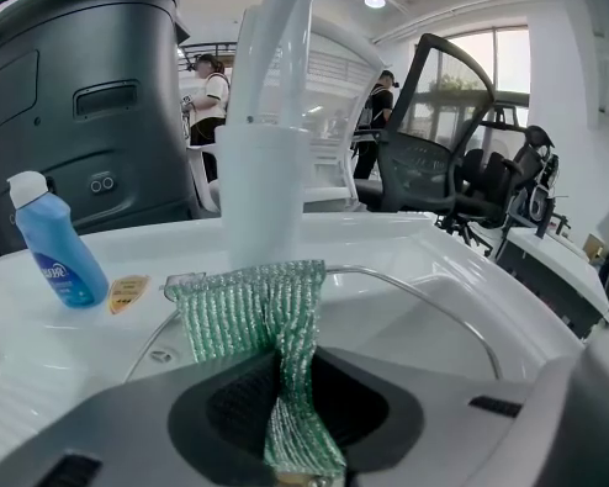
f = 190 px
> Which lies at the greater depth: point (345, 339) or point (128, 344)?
Point (345, 339)
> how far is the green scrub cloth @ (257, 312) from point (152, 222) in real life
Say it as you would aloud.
Thirty-nine centimetres
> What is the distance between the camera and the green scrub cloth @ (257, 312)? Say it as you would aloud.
Ten centimetres
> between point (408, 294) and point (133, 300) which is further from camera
Point (408, 294)
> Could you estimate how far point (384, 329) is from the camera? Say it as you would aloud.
Seventeen centimetres
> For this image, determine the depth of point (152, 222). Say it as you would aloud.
Thirty-three centimetres
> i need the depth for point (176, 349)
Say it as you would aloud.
Eleven centimetres
